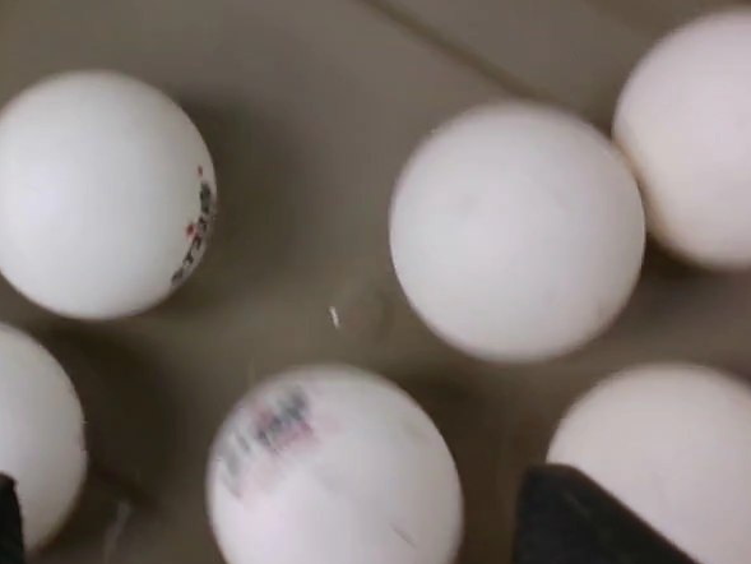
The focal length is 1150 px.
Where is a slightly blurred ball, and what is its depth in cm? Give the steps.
Location: (332, 498)
Endpoints: (223, 558), (446, 446)
Size in pixels = √((446 - 223)² + (558 - 446)²) = 250 px
Real size ≈ 3.9 cm
Depth = focal length · real size / size in pixels = 1150 · 3.9 / 250 = 17.9 cm
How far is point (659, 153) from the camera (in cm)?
18.5
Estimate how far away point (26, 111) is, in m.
0.192
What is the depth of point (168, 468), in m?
0.212
